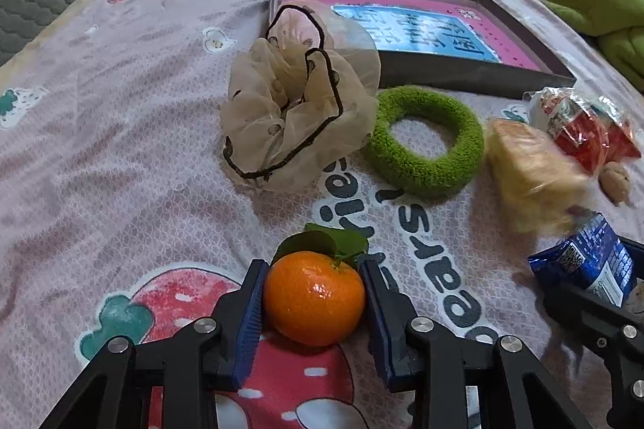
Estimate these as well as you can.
(1) Width across the orange snack at pixel (312, 297), please.
A: 3.5 centimeters B: 5.9 centimeters C: 10.0 centimeters
Solution: A
